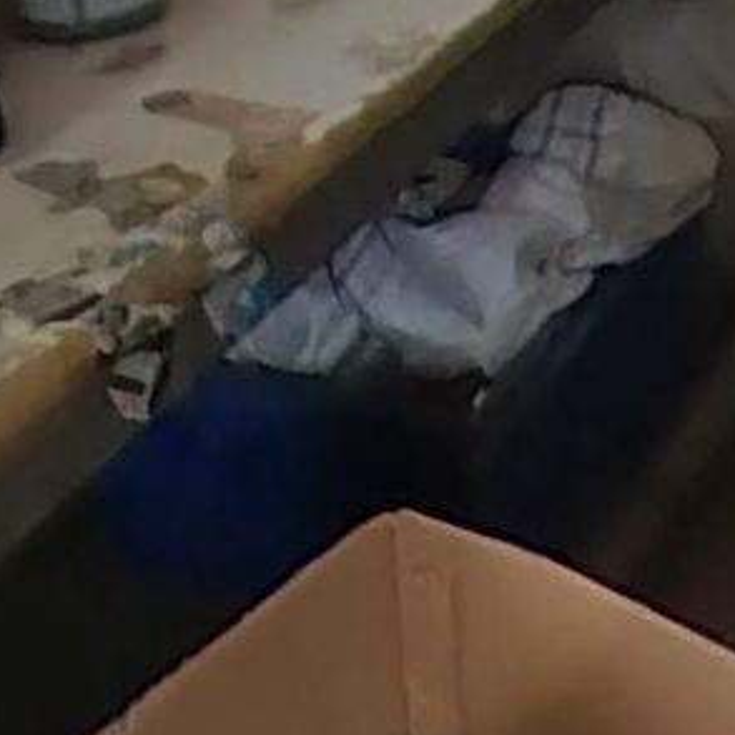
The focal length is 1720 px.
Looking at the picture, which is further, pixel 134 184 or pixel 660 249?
pixel 660 249

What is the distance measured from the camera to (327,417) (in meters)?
1.40

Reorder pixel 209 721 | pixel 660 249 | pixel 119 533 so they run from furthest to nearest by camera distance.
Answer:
pixel 660 249 → pixel 119 533 → pixel 209 721

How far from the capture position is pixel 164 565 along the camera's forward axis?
1.35 meters

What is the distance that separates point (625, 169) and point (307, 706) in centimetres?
81.6

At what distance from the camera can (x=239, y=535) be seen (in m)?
1.38

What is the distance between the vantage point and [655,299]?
5.096 feet

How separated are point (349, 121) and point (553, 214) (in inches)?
26.01

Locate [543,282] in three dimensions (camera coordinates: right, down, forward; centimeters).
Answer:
(14.7, -7.1, 144.1)

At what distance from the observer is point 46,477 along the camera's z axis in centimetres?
62.7

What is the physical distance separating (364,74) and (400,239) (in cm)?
55.1

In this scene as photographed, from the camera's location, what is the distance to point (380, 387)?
1.43 metres

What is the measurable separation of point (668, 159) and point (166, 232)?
890 mm

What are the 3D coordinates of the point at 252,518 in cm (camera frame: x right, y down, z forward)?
(-9.3, 12.1, 137.5)

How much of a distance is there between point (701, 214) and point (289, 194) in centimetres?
88.8

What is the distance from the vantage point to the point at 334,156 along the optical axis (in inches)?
31.01

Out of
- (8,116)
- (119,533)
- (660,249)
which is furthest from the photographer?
(660,249)

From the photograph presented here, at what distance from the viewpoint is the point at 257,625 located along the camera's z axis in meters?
0.71

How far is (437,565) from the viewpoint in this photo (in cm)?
75.2

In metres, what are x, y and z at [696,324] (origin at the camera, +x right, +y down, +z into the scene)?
(0.306, -0.039, 1.604)

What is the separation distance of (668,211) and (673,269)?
5.4 centimetres

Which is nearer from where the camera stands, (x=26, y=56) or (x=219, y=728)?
(x=219, y=728)

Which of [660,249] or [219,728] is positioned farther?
[660,249]
